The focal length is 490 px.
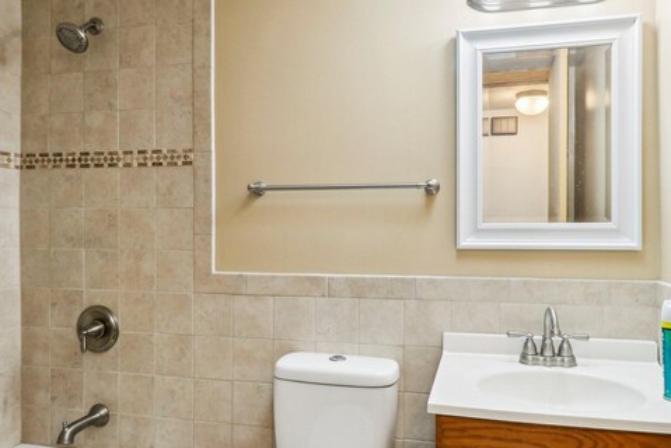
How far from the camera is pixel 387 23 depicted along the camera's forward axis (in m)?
1.68

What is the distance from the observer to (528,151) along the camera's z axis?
1531mm

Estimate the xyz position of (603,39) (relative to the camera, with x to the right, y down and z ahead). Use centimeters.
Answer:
(84, -58, 148)

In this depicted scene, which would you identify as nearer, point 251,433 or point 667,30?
point 667,30

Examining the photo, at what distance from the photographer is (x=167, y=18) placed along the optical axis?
187cm

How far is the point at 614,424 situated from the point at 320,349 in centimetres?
94

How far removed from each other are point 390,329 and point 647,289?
2.70 feet

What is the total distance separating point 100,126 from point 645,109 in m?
1.94

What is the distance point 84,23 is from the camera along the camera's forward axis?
1.98m

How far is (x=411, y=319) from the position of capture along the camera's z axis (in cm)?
164

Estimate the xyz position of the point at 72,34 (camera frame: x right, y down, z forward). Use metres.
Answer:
(-0.95, -0.69, 1.82)

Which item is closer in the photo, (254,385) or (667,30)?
(667,30)

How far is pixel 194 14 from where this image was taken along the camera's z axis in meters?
1.85

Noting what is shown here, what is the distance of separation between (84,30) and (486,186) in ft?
5.21

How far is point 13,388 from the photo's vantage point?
6.57ft

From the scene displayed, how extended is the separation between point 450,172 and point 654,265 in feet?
2.28

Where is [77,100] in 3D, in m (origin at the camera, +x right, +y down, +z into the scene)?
(-1.01, -0.49, 1.98)

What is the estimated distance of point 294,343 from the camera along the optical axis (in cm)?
174

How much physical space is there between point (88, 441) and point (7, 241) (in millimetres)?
850

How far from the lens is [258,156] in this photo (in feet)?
5.91

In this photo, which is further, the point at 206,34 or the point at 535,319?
the point at 206,34
